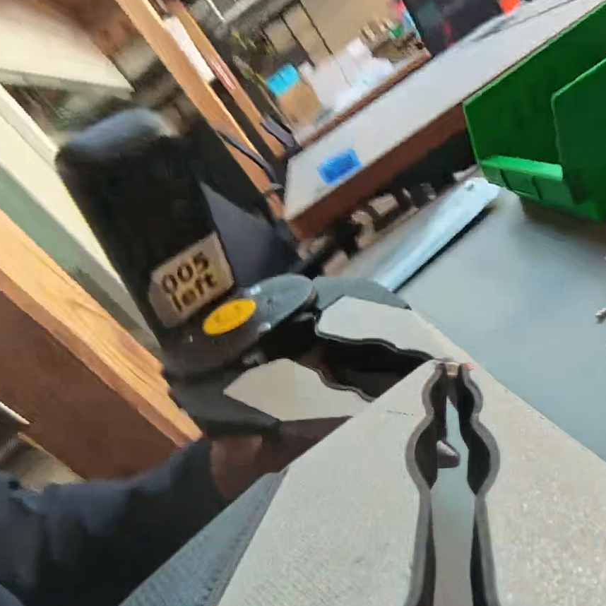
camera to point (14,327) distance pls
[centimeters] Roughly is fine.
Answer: 95 cm
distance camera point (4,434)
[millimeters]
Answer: 709 mm
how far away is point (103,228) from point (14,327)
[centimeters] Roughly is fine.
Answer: 77 cm
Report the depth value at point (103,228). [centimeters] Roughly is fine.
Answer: 25 cm
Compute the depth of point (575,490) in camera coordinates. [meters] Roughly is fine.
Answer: 0.08 m
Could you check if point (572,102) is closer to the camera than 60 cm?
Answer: yes
